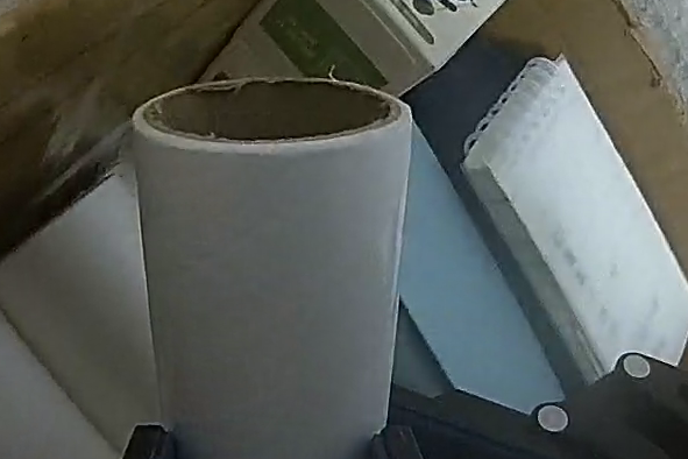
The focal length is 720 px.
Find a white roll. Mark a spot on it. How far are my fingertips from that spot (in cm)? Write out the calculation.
Where the fingertips would meet: at (287, 452), depth ≈ 13.1 cm
White roll: at (274, 190), depth ≈ 8.8 cm
Ahead = object depth - fingertip depth = 8.8 - 13.1 = -4.3 cm
Right of the fingertips ≈ -0.2 cm
Down from the fingertips ≈ -4.4 cm
Distance = √(ahead² + right² + down²) = √((-4.3)² + (-0.2)² + (-4.4)²) = 6.2 cm
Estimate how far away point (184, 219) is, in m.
0.093
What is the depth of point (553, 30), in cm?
25.4
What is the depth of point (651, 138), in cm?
26.7
